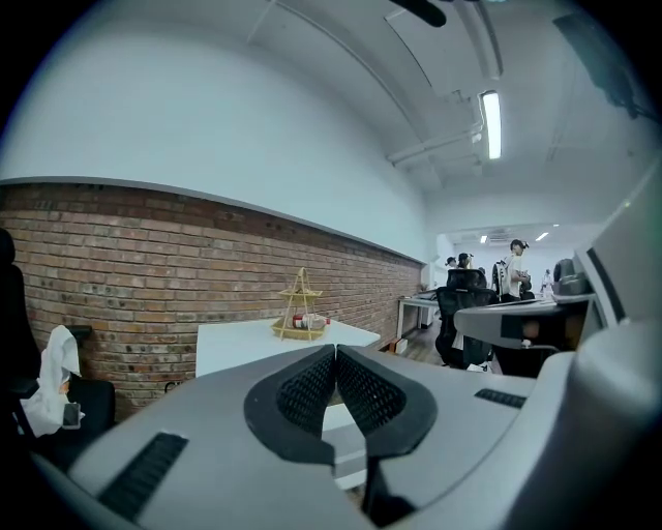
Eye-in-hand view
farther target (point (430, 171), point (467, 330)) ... Point (430, 171)
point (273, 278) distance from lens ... 99 cm
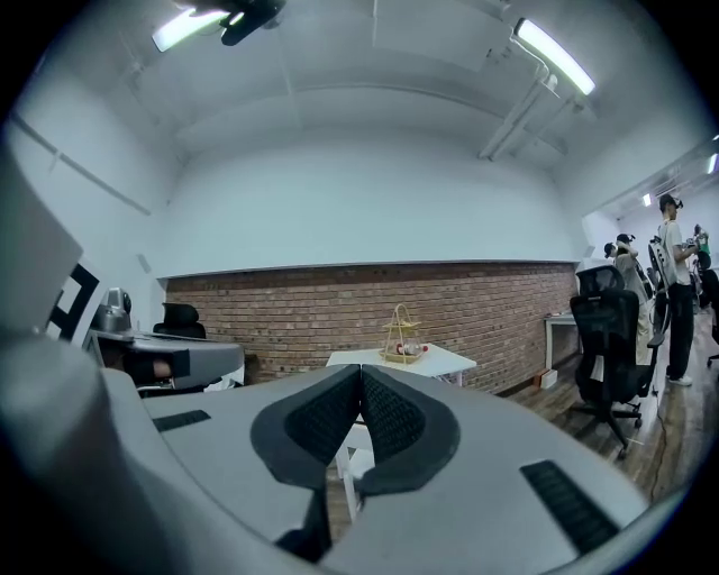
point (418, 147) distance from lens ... 148 cm
